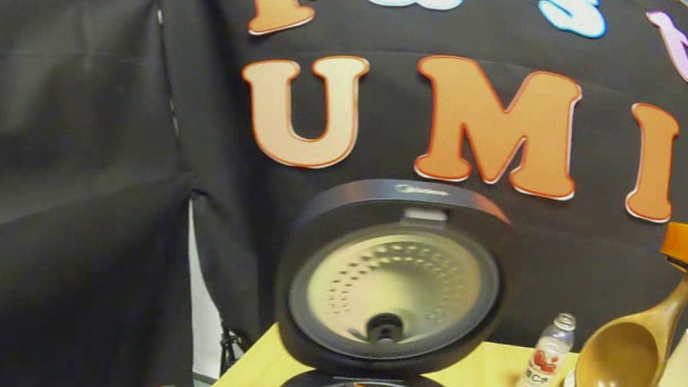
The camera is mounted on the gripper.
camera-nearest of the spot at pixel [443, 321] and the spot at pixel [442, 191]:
The spot at pixel [442, 191].
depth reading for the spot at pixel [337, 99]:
0.843 metres.
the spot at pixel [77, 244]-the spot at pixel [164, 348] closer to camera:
The spot at pixel [77, 244].
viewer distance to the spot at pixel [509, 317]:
0.750 metres.
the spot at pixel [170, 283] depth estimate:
0.972 metres.
